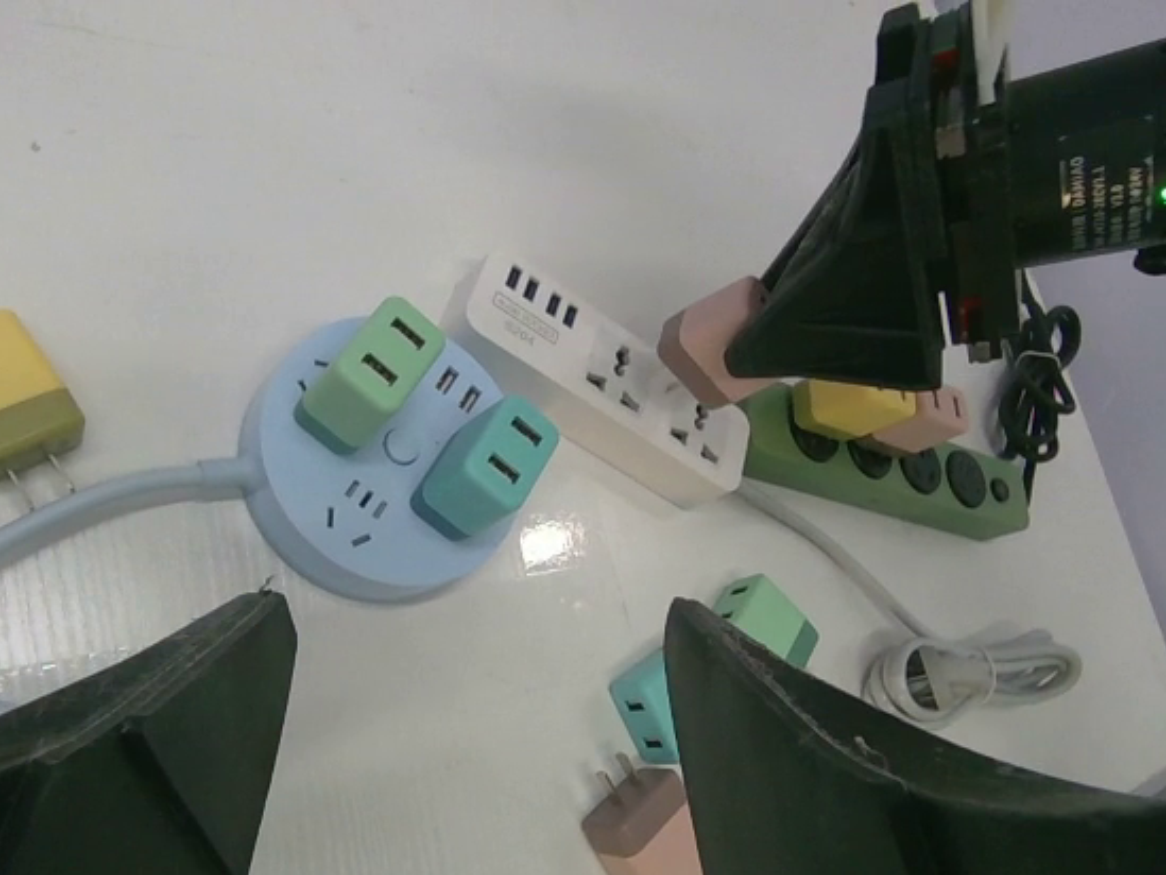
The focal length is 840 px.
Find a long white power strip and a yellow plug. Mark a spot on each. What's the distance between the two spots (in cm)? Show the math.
Long white power strip: at (542, 340), depth: about 35.8 cm
Yellow plug: at (829, 408), depth: about 41.1 cm
Difference across the image: about 14.6 cm
Depth difference = 41.1 - 35.8 = 5.3 cm
Straight-line distance = sqrt(difference across the image^2 + depth difference^2) = sqrt(14.6^2 + 5.3^2) = 15.5 cm
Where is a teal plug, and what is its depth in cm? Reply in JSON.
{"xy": [485, 472], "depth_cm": 27.4}
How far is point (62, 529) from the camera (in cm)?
27.4
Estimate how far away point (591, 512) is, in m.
0.386
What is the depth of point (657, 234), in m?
0.460
